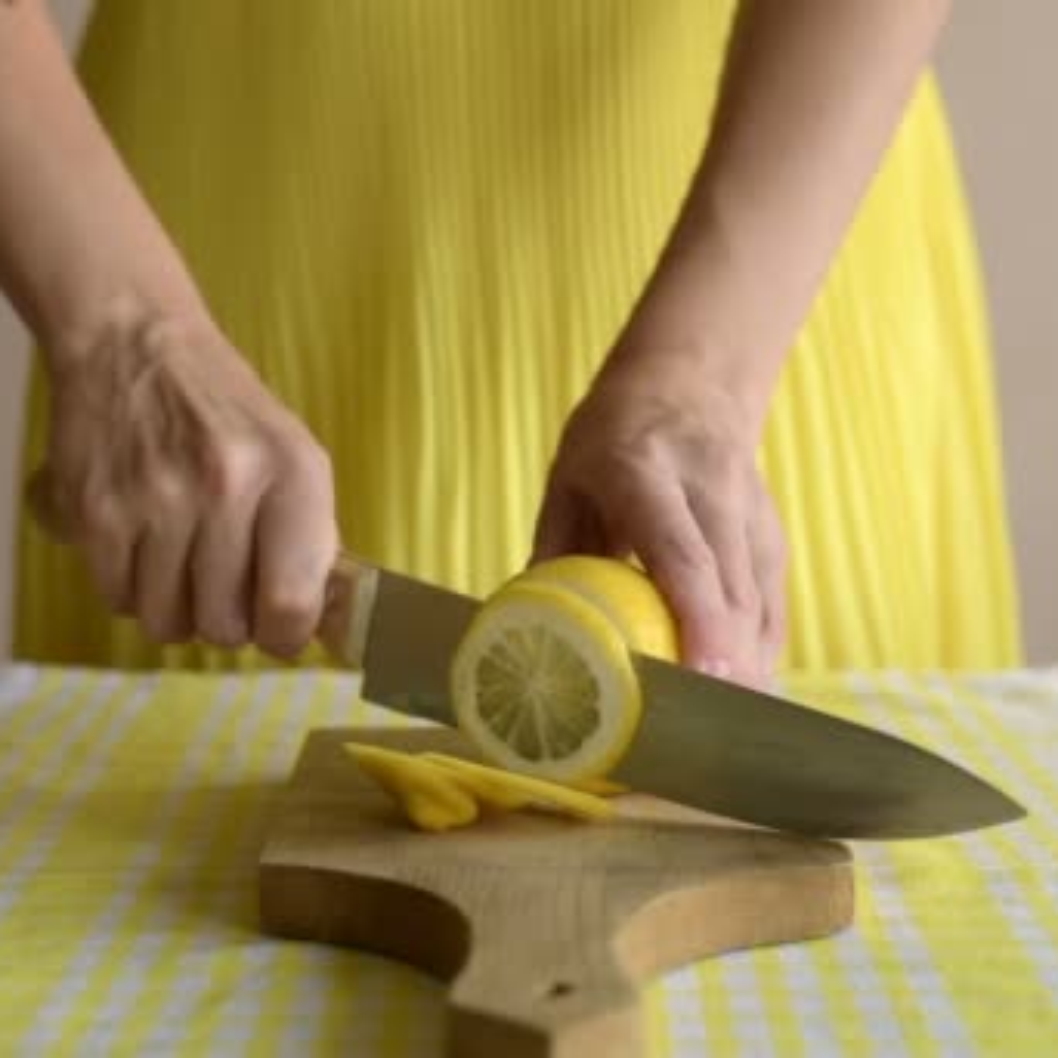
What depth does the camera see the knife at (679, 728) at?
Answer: About 86.5 centimeters
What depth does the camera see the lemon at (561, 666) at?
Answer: About 86.3 centimeters
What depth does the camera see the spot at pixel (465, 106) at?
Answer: About 116.0 centimeters
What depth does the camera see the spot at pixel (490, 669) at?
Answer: About 87.8 centimeters
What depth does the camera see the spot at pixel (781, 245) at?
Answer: About 99.7 centimeters
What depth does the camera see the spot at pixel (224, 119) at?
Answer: About 117.0 centimeters
